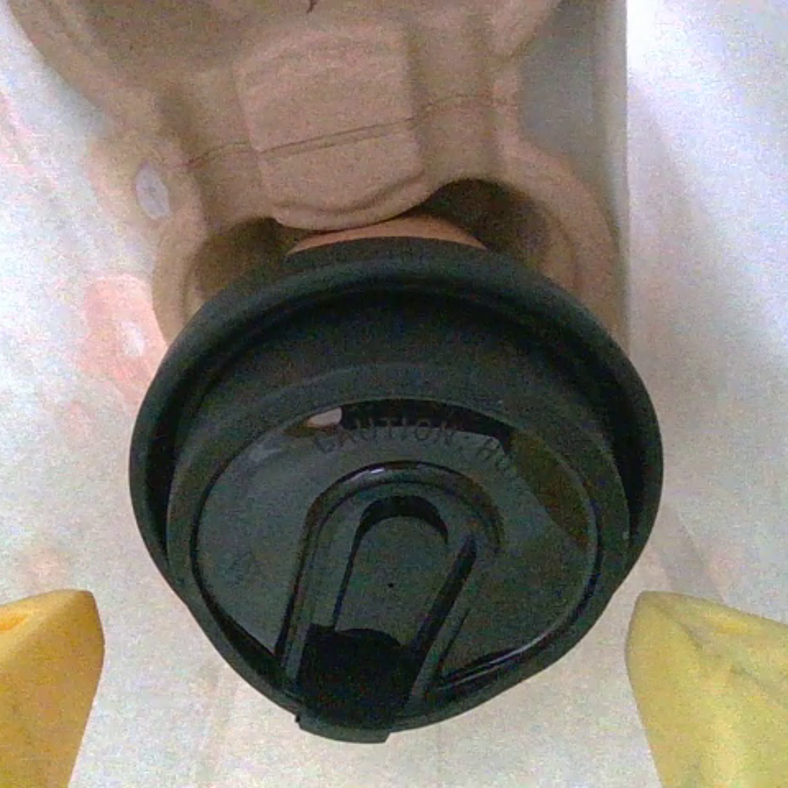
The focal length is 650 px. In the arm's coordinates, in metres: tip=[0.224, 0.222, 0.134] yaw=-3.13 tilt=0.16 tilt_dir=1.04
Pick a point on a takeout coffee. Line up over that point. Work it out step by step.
Takeout coffee: pixel (393, 509)
Going straight down, the gripper lands at: (368, 599)
Offset right in the picture ~ 0.003 m
Offset up in the picture ~ 0.017 m
Picture right, in the arm's axes = (cos(yaw), sin(yaw)) = (cos(-3.13), sin(-3.13)) = (-1.000, -0.012)
Picture up, in the arm's axes = (-sin(yaw), cos(yaw)) = (0.012, -1.000)
Move = offset right * picture right + offset up * picture up = 0.003 * (-1.000, -0.012) + 0.017 * (0.012, -1.000) = (-0.003, -0.017) m
Goal = tip + move = (0.224, 0.222) + (-0.003, -0.017) = (0.221, 0.205) m
Distance to move = sqrt((-0.003)**2 + (-0.017)**2) = 0.017 m
Lined up before the move (within 0.02 m)? 0.017 < 0.02, so yes
